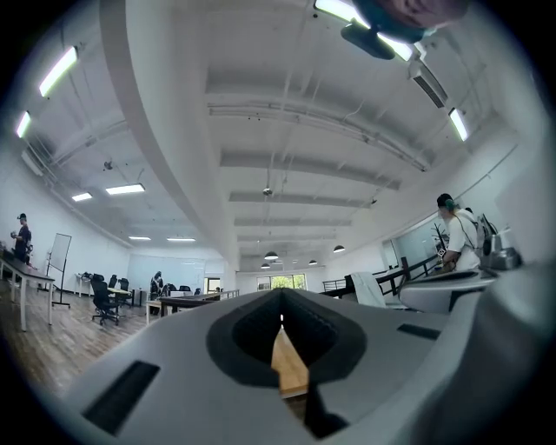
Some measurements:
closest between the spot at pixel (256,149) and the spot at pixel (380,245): the spot at pixel (256,149)
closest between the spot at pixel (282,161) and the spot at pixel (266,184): the spot at pixel (282,161)
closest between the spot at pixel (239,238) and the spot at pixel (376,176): the spot at pixel (376,176)
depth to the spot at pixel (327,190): 4.0 metres
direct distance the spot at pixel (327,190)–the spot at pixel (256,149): 2.6 metres
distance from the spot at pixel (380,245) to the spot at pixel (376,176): 3.3 metres
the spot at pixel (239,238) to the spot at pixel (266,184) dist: 3.3 metres
